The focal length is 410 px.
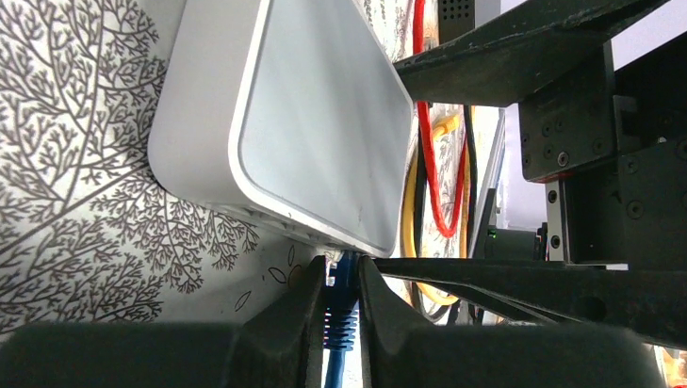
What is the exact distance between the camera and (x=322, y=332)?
0.12 m

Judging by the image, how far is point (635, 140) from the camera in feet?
0.47

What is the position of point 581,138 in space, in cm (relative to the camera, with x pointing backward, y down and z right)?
(-15.4, -2.1, 9.2)

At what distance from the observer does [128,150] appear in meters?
0.08

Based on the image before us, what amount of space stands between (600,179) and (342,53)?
123 mm

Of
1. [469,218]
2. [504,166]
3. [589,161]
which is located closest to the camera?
[589,161]

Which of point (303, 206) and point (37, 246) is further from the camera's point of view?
point (303, 206)

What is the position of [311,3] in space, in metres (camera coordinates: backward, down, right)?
(-0.098, -0.045, -0.008)

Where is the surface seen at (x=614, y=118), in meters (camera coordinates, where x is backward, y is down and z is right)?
(-0.143, -0.027, 0.097)

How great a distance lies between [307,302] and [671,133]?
0.14 meters

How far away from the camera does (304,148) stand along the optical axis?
0.317 feet

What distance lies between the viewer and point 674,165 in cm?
11.8

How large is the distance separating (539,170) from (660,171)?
0.182 feet

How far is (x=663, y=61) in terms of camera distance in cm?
14.0

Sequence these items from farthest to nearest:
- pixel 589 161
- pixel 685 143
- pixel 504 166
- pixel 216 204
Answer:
pixel 504 166, pixel 589 161, pixel 685 143, pixel 216 204

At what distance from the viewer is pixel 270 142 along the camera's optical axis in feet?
0.28

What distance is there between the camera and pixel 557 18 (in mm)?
132

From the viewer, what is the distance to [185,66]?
0.08m

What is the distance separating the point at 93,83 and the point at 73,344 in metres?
0.06

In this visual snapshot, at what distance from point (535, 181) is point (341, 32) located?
117mm

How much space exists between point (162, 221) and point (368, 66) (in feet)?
0.25

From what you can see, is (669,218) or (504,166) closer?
(669,218)

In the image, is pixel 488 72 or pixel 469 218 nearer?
pixel 488 72
